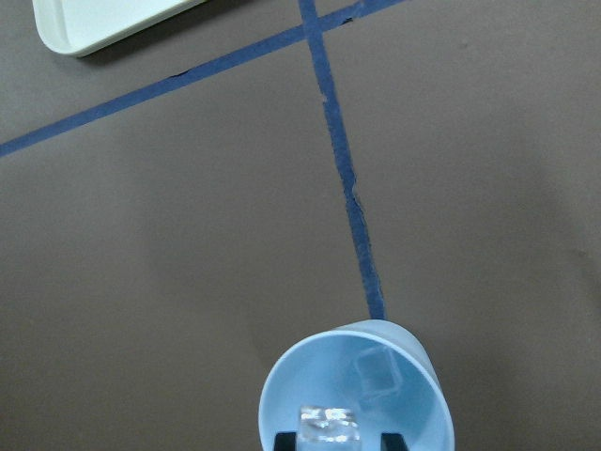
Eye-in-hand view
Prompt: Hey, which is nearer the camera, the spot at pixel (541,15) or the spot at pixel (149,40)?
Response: The spot at pixel (541,15).

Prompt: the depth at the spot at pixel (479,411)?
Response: ~23.0 centimetres.

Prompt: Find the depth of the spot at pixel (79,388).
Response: ~30.9 centimetres.

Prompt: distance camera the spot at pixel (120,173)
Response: ~30.3 centimetres.

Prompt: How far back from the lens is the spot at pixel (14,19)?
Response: ~33.6 centimetres.

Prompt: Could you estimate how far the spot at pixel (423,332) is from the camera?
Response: ~23.9 centimetres.

